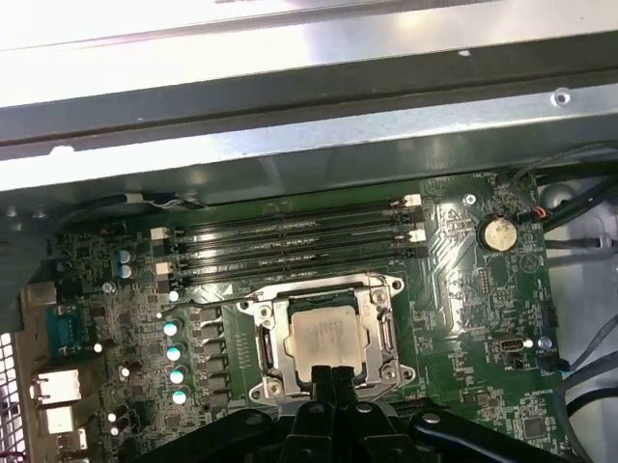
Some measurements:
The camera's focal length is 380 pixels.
In terms of distance to the camera, between the point at <378, 234> and the point at <295, 126> the larger belongs to the point at <378, 234>.
Measured in 3D, the distance from the point at <378, 234> to the point at <246, 310> is 0.092 meters.
The estimated depth of the point at <246, 310> from the camera is 0.234 meters.
The estimated depth of the point at <355, 45> from the camera is 0.264 meters.
A straight line from the point at <337, 338> to the point at <355, 45> would be 0.197 meters long.
Looking through the camera, the point at <463, 266> is about 0.236 meters away.
In camera coordinates, the point at <351, 57> has a depth of 0.264 meters.
